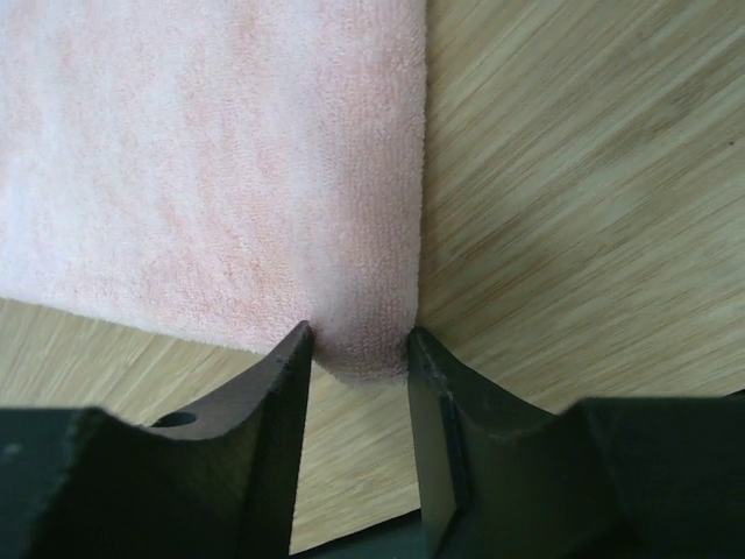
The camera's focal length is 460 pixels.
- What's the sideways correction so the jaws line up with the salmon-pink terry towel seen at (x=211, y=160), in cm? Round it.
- 5 cm to the left
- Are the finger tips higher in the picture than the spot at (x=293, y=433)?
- yes
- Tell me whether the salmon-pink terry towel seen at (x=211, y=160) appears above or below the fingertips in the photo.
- above
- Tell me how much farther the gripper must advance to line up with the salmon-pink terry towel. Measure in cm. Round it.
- 6 cm
